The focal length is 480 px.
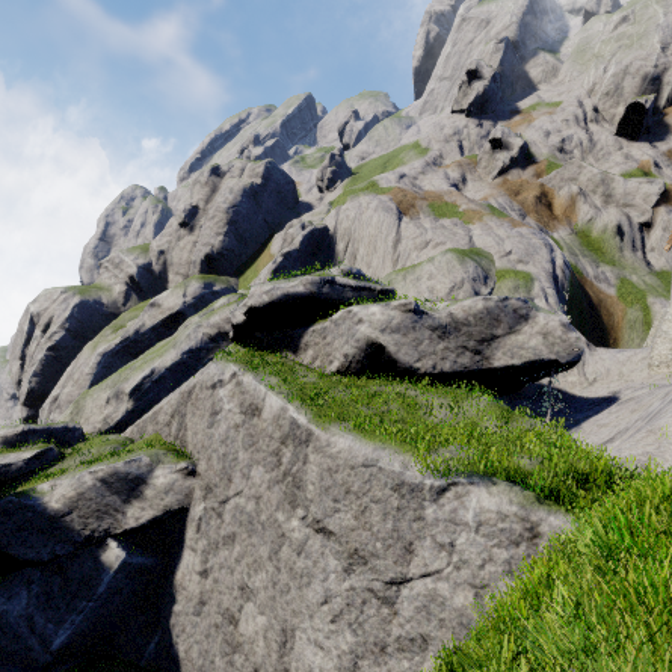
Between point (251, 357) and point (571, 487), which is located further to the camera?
point (251, 357)

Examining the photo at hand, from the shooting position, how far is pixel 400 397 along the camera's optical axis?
2365 centimetres

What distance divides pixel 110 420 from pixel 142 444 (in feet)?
29.8

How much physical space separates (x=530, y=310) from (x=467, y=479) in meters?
15.8

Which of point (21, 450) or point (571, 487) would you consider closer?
point (571, 487)

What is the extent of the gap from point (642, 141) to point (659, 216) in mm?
18413

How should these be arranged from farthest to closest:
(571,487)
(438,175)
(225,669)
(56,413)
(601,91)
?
1. (601,91)
2. (438,175)
3. (56,413)
4. (225,669)
5. (571,487)

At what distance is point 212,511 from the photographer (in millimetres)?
24025

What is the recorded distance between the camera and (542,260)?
45398 millimetres

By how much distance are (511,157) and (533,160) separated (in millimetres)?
4194

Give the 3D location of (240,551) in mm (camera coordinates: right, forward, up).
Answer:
(-4552, 21674, -10334)

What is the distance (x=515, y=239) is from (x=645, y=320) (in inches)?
540

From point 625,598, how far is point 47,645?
1123 inches

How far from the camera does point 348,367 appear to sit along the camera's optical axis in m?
26.1

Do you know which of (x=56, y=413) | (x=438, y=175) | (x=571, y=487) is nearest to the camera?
(x=571, y=487)

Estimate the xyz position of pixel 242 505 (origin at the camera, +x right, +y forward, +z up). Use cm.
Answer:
(-454, 2213, -819)

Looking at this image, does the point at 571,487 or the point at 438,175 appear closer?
the point at 571,487

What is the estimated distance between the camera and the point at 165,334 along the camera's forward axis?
57853mm

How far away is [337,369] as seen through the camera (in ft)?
86.3

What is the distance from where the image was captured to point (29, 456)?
87.2 ft

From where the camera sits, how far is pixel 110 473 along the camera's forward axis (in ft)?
80.9

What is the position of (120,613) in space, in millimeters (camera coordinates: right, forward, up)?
(-12552, 25269, -16200)

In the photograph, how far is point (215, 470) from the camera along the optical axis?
24204 mm
